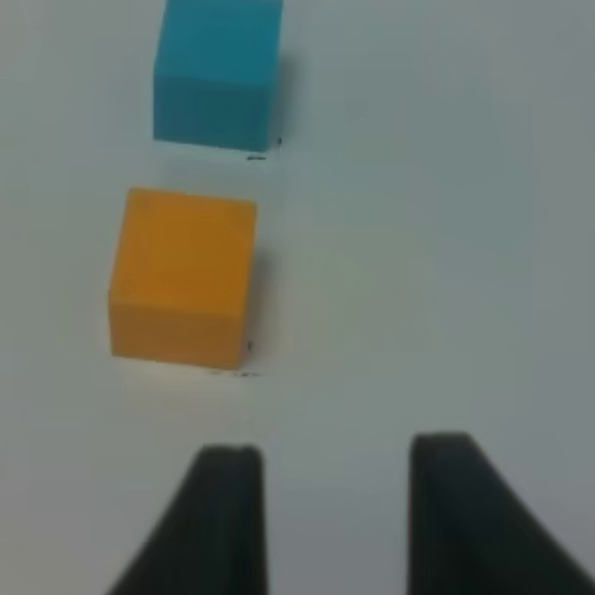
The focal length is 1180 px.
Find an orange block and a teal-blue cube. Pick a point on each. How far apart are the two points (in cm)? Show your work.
Orange block: pixel (188, 245), depth: about 35.6 cm
Teal-blue cube: pixel (217, 38), depth: about 40.0 cm
Difference in the image plane: about 6.9 cm
Depth difference = 40.0 - 35.6 = 4.4 cm
Total distance = sqrt(difference in the image plane^2 + depth difference^2) = sqrt(6.9^2 + 4.4^2) = 8.2 cm
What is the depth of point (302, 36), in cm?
45.7
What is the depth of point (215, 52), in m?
0.397
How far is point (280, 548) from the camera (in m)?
0.344
